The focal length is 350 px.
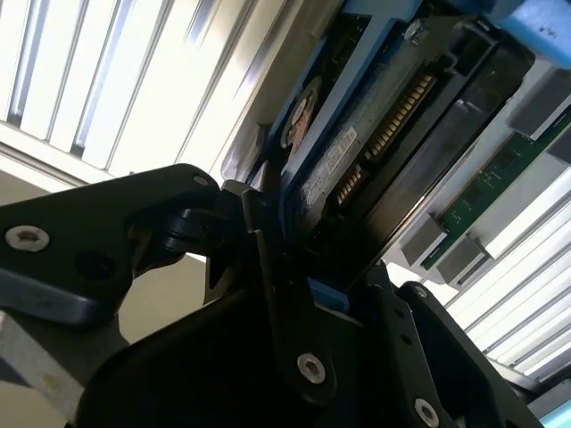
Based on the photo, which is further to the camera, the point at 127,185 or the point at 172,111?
the point at 172,111

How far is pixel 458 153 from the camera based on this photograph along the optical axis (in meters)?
0.084

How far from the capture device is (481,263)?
248 millimetres

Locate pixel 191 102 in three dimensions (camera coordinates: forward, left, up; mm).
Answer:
(222, 58, 69)

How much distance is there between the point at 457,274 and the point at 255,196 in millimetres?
192

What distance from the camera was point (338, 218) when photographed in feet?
0.349

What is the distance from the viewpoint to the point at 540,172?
0.236 meters

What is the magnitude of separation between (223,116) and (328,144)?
126mm

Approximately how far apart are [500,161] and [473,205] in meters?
0.032

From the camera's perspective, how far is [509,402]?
0.271 ft

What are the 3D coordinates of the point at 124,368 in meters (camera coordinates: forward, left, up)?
(0.059, 0.027, -0.026)

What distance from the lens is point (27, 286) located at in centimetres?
5.9

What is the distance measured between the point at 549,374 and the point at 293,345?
0.421m

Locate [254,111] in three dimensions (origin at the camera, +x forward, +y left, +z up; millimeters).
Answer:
(219, 18, 62)

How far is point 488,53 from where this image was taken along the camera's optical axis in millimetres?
75

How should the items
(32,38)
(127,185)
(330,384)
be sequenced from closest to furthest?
(330,384), (127,185), (32,38)

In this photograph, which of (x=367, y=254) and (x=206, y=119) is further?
(x=206, y=119)

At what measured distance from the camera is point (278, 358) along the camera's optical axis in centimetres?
6.6

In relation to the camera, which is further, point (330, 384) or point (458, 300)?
point (458, 300)

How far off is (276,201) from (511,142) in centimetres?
17.5

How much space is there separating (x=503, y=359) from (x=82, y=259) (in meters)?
0.404

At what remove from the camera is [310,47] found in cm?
19.9

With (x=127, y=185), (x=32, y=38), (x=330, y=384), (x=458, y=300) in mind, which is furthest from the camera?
(x=458, y=300)
